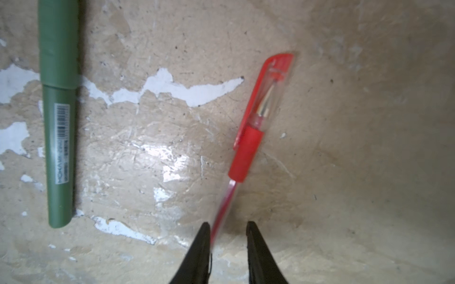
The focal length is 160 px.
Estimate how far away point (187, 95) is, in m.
0.09
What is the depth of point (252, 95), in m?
0.09
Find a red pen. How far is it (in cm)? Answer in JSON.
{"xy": [267, 91], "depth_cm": 8.6}
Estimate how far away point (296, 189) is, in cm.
10.0
